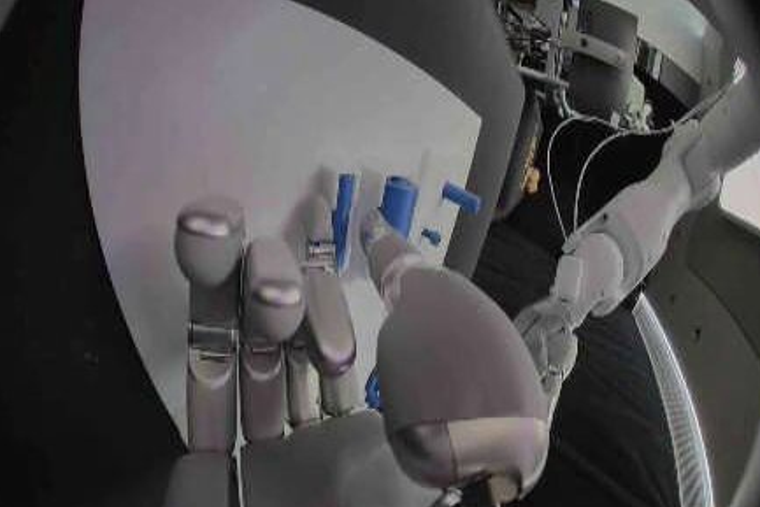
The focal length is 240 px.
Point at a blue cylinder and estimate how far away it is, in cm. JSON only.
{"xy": [399, 197], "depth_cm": 14.2}
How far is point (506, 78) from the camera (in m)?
0.315
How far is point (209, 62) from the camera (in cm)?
6.5
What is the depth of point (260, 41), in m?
0.075
